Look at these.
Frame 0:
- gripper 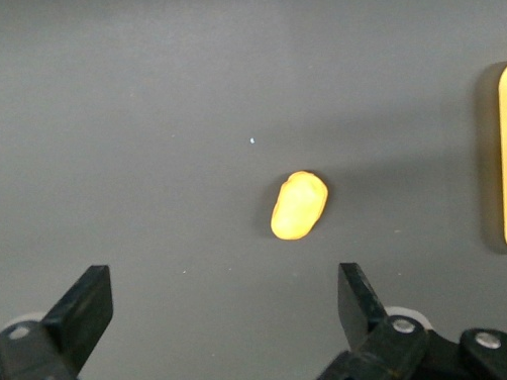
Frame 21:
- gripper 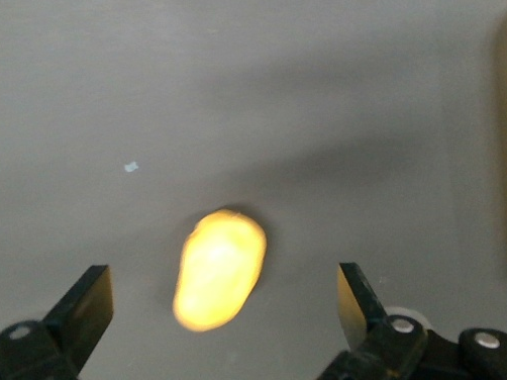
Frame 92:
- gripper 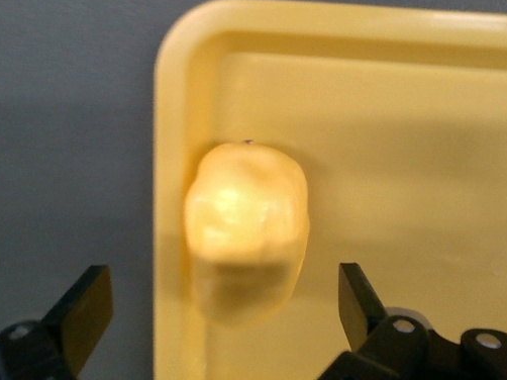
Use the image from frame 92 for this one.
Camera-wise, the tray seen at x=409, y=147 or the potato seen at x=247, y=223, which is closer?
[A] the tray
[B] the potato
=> [B]
